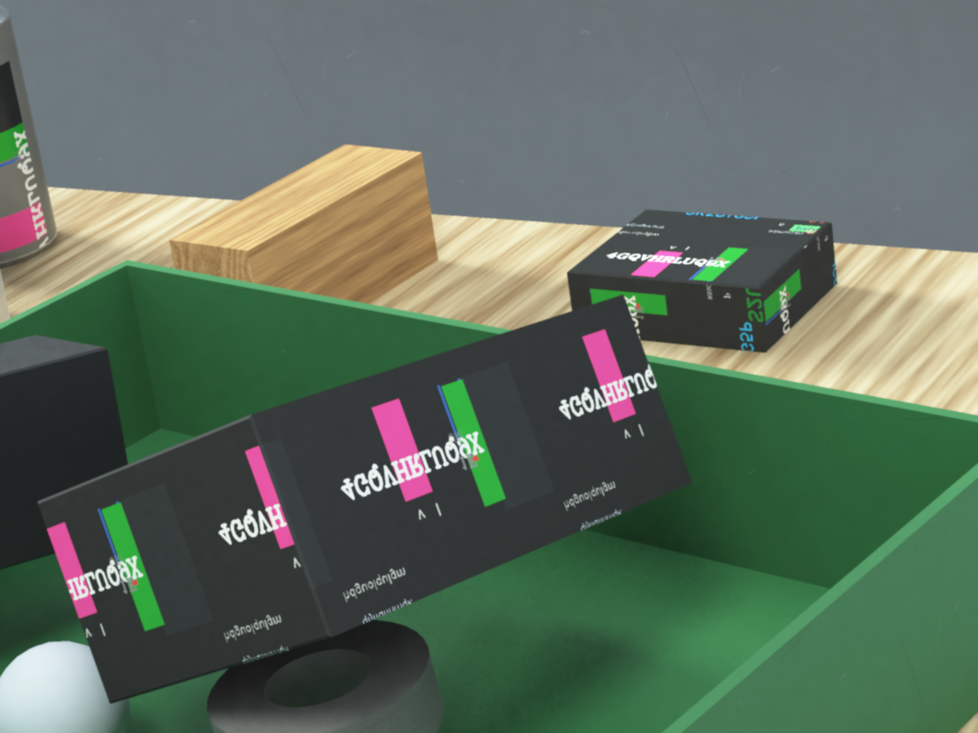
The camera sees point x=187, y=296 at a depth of 98.8 cm.
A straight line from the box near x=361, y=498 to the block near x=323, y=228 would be 42.7 cm long.
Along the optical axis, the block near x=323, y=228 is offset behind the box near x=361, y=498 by 41.4 cm.
